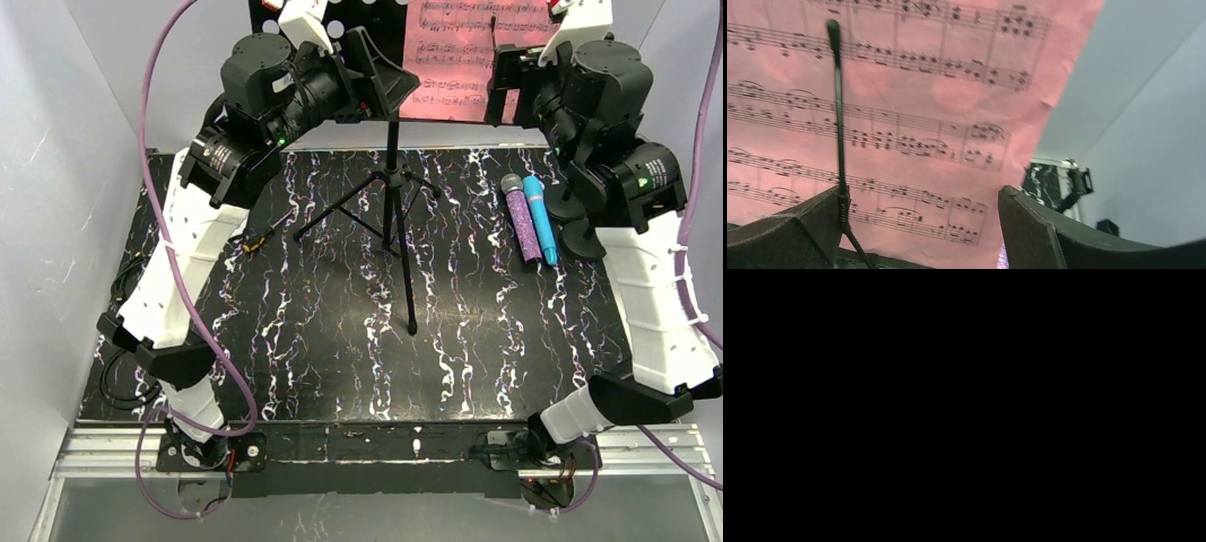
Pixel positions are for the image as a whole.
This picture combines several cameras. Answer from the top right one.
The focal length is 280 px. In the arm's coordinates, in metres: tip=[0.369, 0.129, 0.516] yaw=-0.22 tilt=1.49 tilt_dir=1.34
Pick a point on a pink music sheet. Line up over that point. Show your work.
Pink music sheet: at (933, 109)
Spot straight below the gripper: (921, 205)
Gap right in the image ≈ 0.005 m
Gap up in the image ≈ 0.026 m
Image right, in the arm's axes = (cos(yaw), sin(yaw)) = (cos(-0.22), sin(-0.22)) = (0.976, -0.218)
Image up, in the arm's axes = (-sin(yaw), cos(yaw)) = (0.218, 0.976)
Move = gap right × image right + gap up × image up = 0.005 × (0.976, -0.218) + 0.026 × (0.218, 0.976) = (0.011, 0.024) m
New position = tip + move = (0.369, 0.129) + (0.011, 0.024) = (0.380, 0.153) m
Length of the move = √(0.011² + 0.024²) = 0.026 m
Lined up before moving (within 0.02 m)? 0.026 ≥ 0.02, so no
